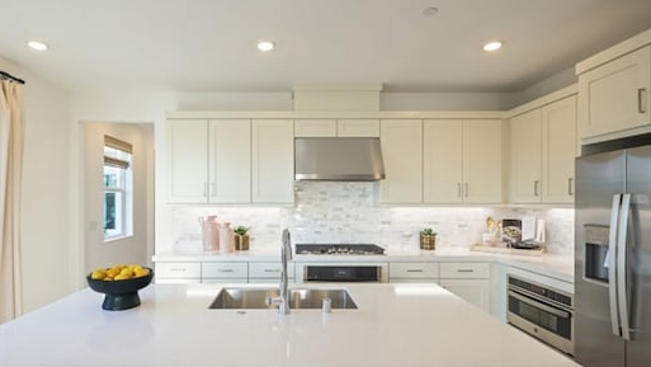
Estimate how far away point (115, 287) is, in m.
1.686
